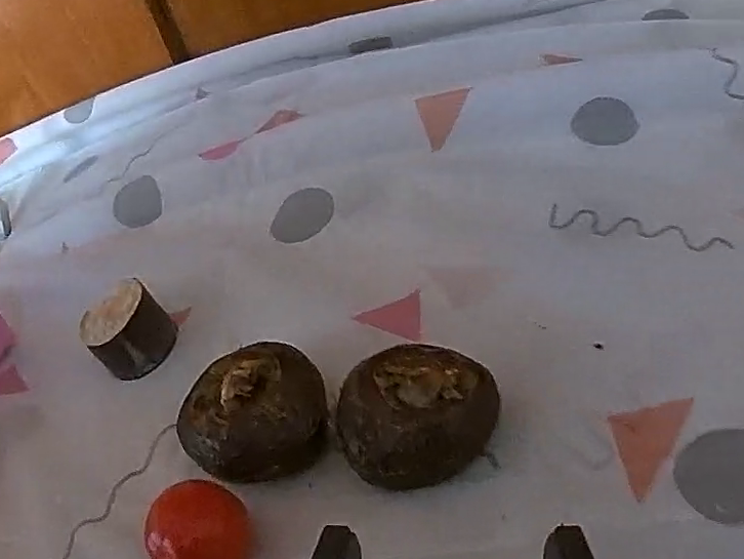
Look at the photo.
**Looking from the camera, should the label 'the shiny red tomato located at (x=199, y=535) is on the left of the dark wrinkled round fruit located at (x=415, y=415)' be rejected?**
no

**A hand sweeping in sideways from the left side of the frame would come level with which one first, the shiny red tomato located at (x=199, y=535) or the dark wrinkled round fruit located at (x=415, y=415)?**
the shiny red tomato

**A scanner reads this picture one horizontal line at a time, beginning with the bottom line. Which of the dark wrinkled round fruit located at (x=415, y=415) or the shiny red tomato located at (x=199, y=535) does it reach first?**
the shiny red tomato

